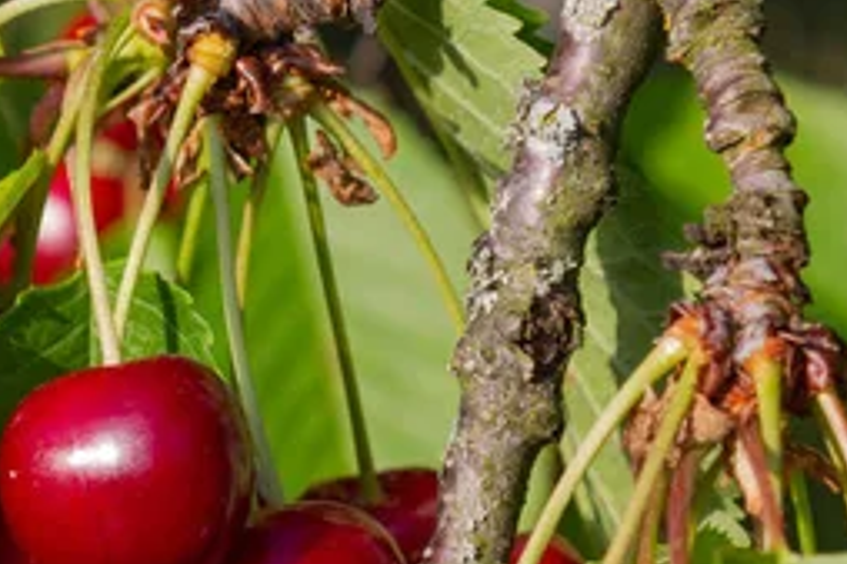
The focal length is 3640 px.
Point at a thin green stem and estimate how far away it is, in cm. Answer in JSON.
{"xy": [238, 318], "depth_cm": 33.6}
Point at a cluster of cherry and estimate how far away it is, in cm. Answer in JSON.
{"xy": [161, 512], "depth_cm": 30.5}
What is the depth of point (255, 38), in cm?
33.4
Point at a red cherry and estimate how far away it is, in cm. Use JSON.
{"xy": [128, 478], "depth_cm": 30.0}
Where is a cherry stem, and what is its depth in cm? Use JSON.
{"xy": [335, 318], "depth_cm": 34.9}
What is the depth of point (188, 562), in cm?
30.9
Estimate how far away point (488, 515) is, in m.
0.298
